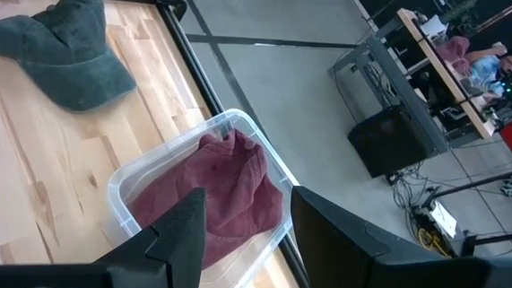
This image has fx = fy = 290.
Operator: If you want to line up with the loose green hat located at (67, 55), is it a left or a right move? Answer in a sentence.
Robot: It's left for the loose green hat located at (67, 55).
Operator: If you want to line up with the maroon hat located at (214, 195), is it a left or a right move? Answer in a sentence.
Robot: It's left for the maroon hat located at (214, 195).
Operator: Along the approach axis only, how far from the fingertips to the loose green hat located at (67, 55)? No need to be exact. Tell me briefly.
Robot: Roughly 365 millimeters.
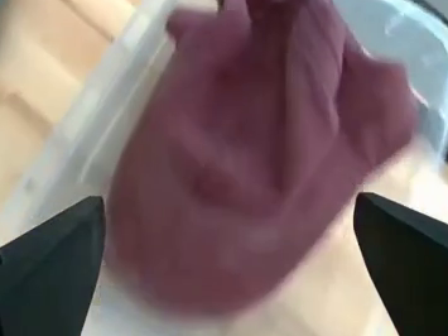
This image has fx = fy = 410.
Operator: If you want to line up with the maroon hat located at (259, 162), is it a left or a right move? Answer in a sentence.
Robot: It's right for the maroon hat located at (259, 162).
Operator: Along the approach axis only, how far from the fingertips to the maroon hat located at (259, 162)? No need to be exact. Tell me briefly.
Robot: Roughly 131 millimeters.
